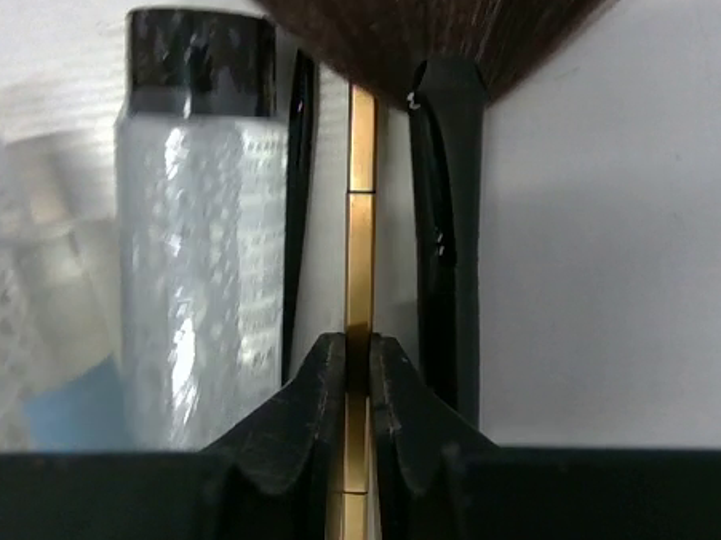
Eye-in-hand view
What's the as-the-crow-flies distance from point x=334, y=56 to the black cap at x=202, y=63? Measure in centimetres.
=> Around 3 centimetres.
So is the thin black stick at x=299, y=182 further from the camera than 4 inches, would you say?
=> Yes.
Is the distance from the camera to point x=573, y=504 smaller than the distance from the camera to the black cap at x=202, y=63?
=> Yes.
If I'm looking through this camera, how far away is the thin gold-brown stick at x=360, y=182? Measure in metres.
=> Around 0.14 metres.
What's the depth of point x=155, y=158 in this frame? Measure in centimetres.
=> Around 12 centimetres.
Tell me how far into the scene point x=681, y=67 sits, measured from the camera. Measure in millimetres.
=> Around 134 millimetres.
